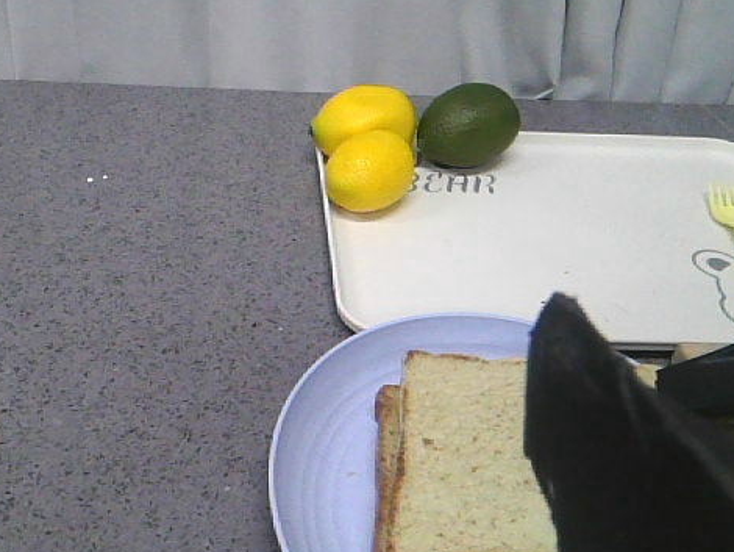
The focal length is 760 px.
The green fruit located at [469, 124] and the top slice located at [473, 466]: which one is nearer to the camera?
top slice

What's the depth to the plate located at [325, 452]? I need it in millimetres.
376

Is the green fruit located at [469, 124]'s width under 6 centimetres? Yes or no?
No

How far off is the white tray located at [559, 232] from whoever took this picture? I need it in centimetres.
56.6

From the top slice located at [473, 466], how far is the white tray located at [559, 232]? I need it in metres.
0.267

